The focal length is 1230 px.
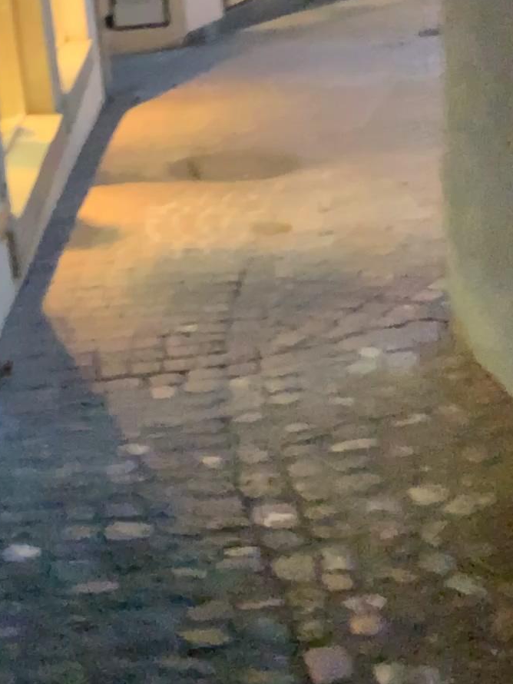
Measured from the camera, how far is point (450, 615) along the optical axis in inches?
92.4

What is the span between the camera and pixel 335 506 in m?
2.77

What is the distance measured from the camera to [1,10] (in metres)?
4.67

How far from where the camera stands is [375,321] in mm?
3811

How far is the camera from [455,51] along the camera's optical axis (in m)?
3.11

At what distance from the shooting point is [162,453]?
10.1ft

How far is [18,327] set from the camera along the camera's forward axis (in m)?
4.02

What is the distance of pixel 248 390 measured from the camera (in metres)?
3.42

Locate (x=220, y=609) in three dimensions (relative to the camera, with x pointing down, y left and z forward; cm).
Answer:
(50, 7, 242)

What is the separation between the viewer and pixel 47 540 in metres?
2.68
